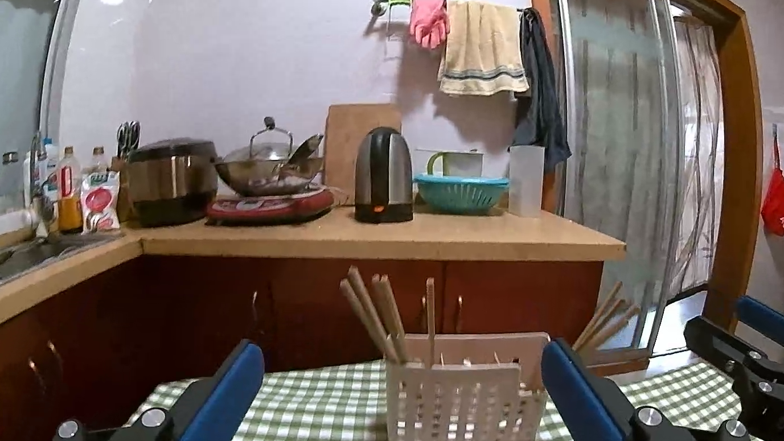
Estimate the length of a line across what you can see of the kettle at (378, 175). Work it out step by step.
Physical span ≈ 14.1 cm
Edges: (354, 175), (412, 175)
Span in the image = 412 − 354 = 58 px
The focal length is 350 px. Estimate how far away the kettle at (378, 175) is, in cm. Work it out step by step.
Depth = focal length × physical span ÷ span in the image = 350 × 14.1 ÷ 58 = 85.1 cm
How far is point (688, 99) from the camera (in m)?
1.351
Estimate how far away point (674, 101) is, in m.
1.215
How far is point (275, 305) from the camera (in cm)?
71.9
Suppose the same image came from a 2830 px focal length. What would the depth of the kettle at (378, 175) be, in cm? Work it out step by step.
Depth = focal length × physical span ÷ span in the image = 2830 × 14.1 ÷ 58 = 688.0 cm
